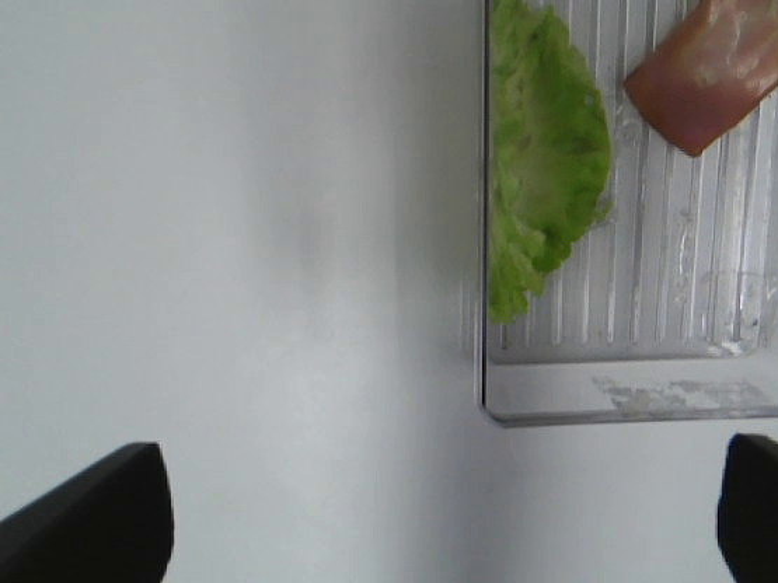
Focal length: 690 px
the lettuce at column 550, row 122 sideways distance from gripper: 4.2 centimeters right
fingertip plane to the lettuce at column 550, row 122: 17.0 centimeters
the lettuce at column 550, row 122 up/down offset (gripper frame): 4.4 centimeters up
